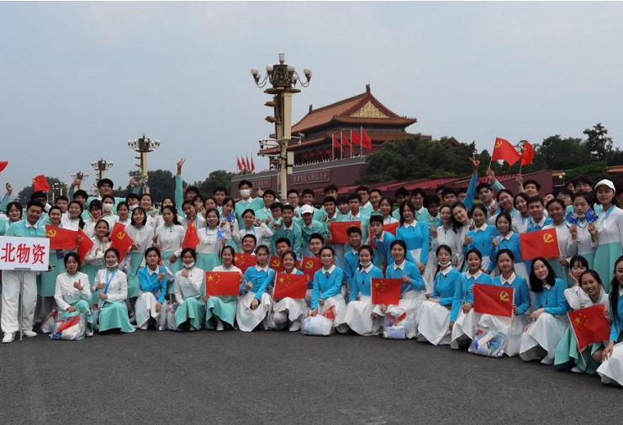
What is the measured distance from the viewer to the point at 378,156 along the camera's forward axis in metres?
34.4

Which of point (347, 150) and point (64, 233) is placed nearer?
point (64, 233)

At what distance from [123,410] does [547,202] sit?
4.97 metres

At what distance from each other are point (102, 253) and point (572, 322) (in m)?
5.44

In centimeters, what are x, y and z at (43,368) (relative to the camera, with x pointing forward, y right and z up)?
(511, -237, -138)

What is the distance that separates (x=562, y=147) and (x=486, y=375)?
3429 cm

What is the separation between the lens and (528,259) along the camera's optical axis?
5.96m

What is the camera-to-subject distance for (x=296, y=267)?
7.46 metres

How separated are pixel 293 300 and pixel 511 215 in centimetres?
281

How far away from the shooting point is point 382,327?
6797 millimetres

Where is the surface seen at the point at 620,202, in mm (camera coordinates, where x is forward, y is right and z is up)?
(5812, 3104, 97)

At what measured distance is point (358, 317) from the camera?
6730 mm

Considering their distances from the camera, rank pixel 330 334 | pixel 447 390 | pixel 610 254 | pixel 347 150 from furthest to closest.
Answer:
pixel 347 150, pixel 330 334, pixel 610 254, pixel 447 390

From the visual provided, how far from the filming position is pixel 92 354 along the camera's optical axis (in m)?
5.66

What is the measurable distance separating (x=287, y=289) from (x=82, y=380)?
2.95 meters

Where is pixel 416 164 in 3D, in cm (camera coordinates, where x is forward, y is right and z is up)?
(3269, 593, 273)

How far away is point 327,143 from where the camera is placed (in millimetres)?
45688

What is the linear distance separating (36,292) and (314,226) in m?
3.57

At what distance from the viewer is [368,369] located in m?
5.07

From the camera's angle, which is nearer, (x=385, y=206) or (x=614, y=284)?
(x=614, y=284)

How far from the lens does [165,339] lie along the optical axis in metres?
6.41

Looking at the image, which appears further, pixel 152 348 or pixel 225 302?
pixel 225 302

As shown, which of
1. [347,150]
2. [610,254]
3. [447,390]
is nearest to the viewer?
[447,390]
